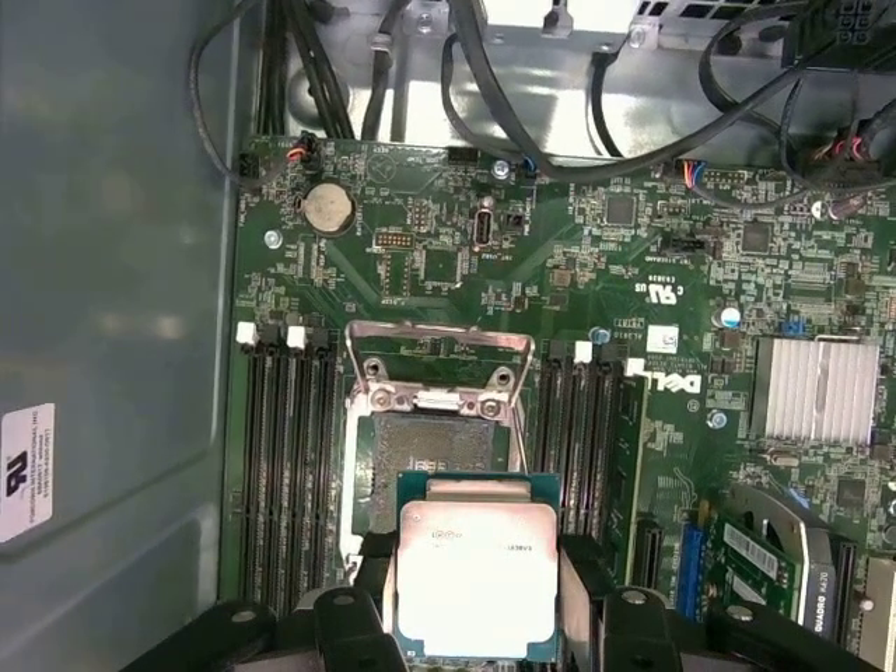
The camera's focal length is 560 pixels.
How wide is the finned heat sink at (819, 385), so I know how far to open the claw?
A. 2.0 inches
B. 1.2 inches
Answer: A. 2.0 inches
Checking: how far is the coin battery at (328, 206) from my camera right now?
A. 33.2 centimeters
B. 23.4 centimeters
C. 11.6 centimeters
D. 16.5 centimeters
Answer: B. 23.4 centimeters
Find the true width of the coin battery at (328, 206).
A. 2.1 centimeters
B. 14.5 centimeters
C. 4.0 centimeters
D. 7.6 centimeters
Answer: A. 2.1 centimeters
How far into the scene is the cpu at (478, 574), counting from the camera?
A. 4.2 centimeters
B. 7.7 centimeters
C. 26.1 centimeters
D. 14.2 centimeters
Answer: D. 14.2 centimeters
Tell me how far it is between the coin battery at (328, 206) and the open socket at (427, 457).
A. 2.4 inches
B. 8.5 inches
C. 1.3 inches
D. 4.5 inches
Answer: D. 4.5 inches
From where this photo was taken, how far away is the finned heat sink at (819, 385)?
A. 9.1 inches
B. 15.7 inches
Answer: A. 9.1 inches
